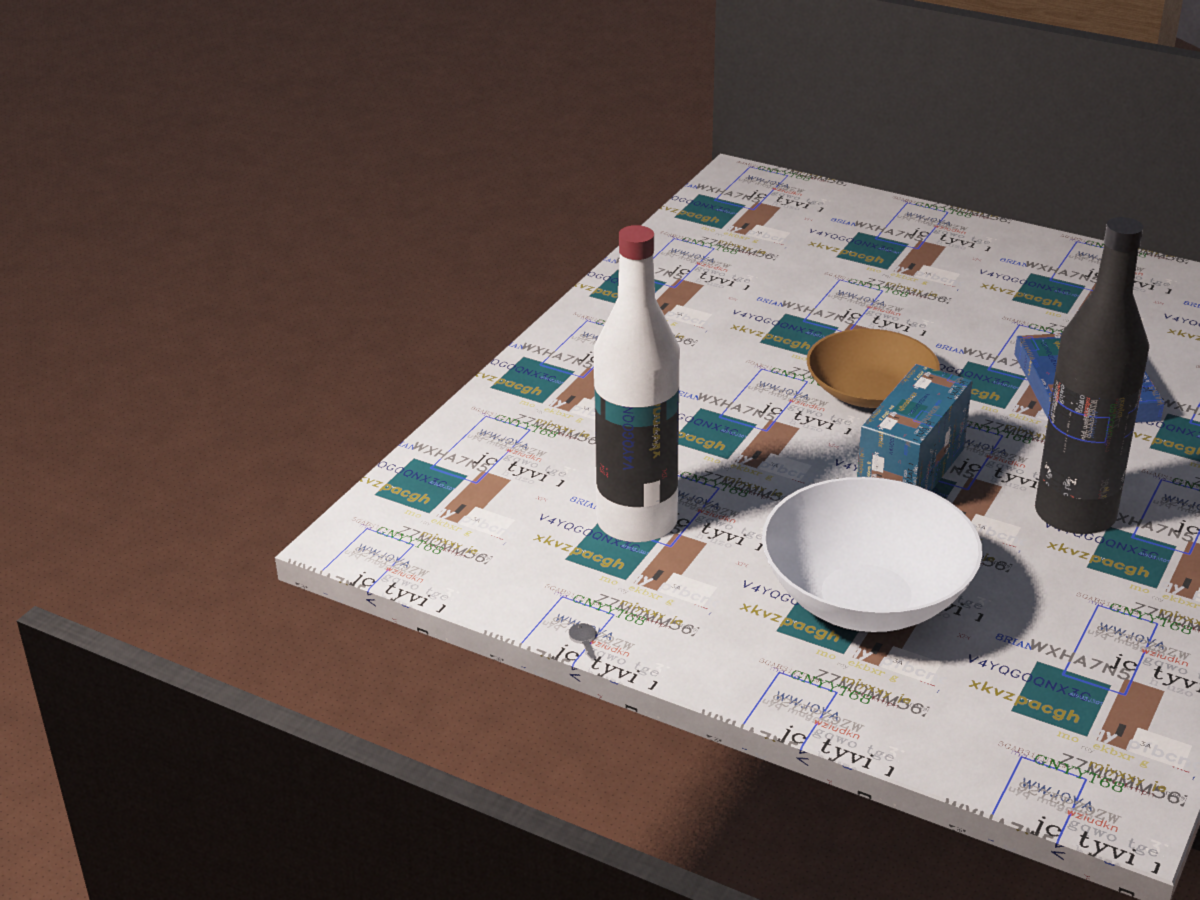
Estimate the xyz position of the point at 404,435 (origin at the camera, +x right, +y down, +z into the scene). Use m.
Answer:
(-0.366, -0.027, 3.402)

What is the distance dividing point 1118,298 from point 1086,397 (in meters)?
0.094

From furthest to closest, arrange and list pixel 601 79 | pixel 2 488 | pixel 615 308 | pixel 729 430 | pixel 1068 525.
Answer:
pixel 601 79, pixel 2 488, pixel 729 430, pixel 1068 525, pixel 615 308

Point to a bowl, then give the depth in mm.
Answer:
(866,363), 1912 mm

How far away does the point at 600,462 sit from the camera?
1.652m

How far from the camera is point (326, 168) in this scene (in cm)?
431.1

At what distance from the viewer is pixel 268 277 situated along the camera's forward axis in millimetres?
3892

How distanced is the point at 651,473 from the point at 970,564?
0.292 m

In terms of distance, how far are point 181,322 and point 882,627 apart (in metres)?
2.510

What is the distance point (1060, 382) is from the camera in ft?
5.302

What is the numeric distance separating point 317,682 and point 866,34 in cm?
134.2

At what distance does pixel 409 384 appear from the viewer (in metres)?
3.544

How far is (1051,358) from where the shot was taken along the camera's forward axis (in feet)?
6.170

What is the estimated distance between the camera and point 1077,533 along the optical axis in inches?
66.15

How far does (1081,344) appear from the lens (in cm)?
158.1

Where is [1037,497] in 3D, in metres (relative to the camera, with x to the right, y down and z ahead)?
(0.410, 0.044, 1.703)

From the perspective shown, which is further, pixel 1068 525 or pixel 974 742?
pixel 1068 525

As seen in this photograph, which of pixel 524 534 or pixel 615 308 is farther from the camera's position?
pixel 524 534
